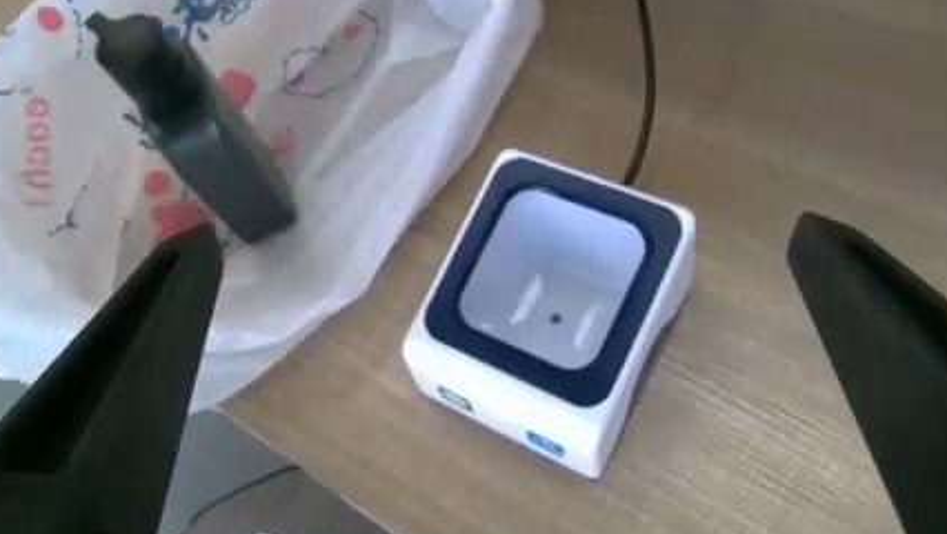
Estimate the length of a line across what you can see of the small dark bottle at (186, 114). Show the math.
Real size ~ 13.4 cm
Opposite edges: (112, 18), (276, 231)
Apparent size = sqrt((276 - 112)**2 + (231 - 18)**2) = 269 px
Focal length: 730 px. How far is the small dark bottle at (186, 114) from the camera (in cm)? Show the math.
Depth = focal length * real size / apparent size = 730 * 13.4 / 269 = 36.4 cm
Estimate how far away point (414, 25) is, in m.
0.45
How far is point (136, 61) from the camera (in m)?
0.33
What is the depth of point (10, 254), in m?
0.37
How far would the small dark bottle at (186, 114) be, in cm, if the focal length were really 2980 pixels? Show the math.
Depth = focal length * real size / apparent size = 2980 * 13.4 / 269 = 148.4 cm
